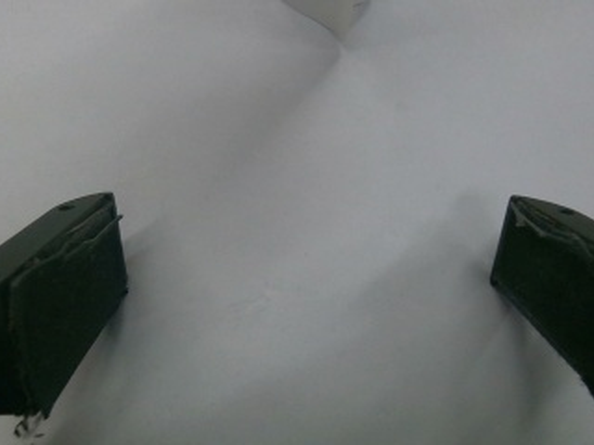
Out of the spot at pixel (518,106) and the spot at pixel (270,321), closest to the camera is the spot at pixel (270,321).
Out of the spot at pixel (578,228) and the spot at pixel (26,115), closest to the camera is the spot at pixel (578,228).
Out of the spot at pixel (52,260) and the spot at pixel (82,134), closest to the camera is the spot at pixel (52,260).
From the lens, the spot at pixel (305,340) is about 9.3 cm away.
